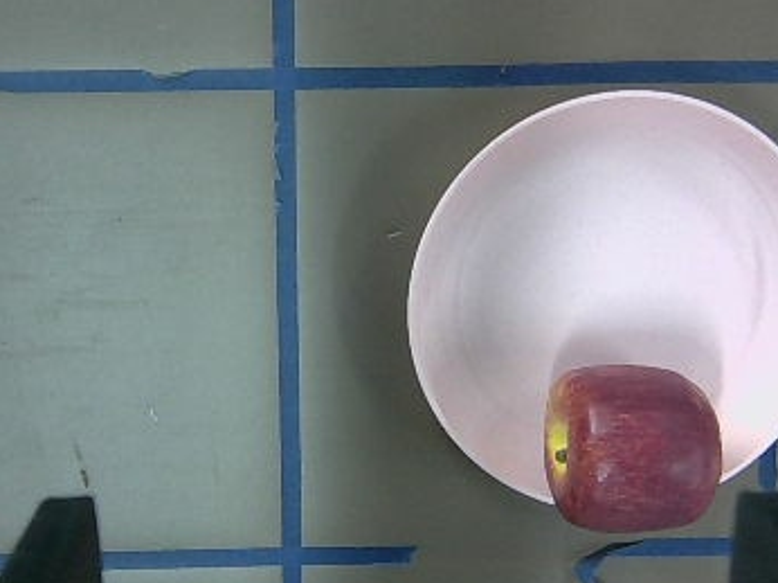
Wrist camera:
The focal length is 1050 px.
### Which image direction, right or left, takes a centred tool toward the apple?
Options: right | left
right

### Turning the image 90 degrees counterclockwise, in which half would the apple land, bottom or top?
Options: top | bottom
top

